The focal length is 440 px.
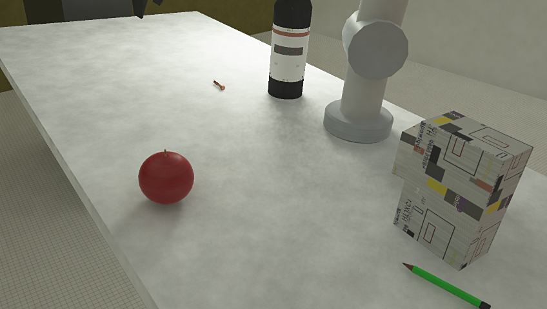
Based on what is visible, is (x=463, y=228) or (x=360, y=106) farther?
(x=360, y=106)

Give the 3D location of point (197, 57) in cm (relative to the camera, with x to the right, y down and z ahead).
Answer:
(-19.3, -24.8, 112.1)

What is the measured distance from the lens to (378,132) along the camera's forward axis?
0.782 m

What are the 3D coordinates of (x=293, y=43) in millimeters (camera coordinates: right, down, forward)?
(39, -221, 873)

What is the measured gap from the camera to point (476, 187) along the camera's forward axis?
1.577 feet

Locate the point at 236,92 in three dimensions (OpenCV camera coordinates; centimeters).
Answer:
(-8.0, -13.4, 94.7)

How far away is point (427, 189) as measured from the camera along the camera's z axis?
536mm

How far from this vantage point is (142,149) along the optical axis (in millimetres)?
715

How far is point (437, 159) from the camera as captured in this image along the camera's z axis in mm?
514

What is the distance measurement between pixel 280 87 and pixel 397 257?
48.7cm

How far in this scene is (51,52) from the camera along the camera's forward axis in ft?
3.509

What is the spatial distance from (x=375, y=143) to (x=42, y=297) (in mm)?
1223

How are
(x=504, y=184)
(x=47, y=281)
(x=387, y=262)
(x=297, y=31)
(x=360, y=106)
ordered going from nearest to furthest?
(x=504, y=184) → (x=387, y=262) → (x=360, y=106) → (x=297, y=31) → (x=47, y=281)

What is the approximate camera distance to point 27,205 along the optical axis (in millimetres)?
1808

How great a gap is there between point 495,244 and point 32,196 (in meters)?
1.840

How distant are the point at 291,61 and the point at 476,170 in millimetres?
499

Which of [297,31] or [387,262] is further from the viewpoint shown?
[297,31]

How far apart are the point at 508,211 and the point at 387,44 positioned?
31.2 centimetres

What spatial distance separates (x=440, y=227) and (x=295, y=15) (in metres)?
0.500

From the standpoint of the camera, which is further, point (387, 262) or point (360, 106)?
point (360, 106)

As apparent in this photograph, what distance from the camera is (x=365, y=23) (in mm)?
701

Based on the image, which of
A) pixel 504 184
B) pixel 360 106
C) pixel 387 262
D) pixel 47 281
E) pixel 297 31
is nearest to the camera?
pixel 504 184

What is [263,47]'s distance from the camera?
4.050ft
